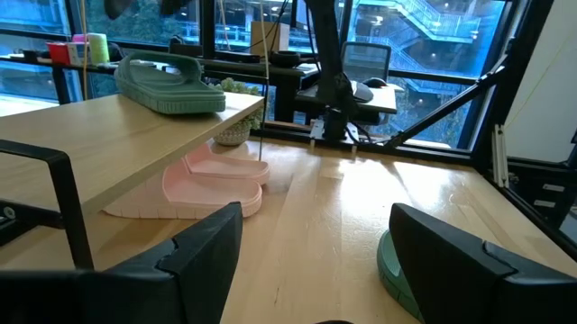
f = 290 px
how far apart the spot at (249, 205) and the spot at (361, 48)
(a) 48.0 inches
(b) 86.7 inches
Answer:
(b) 86.7 inches
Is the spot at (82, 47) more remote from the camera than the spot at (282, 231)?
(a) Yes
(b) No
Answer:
(a) Yes
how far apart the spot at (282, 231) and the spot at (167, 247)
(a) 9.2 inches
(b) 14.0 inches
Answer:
(b) 14.0 inches
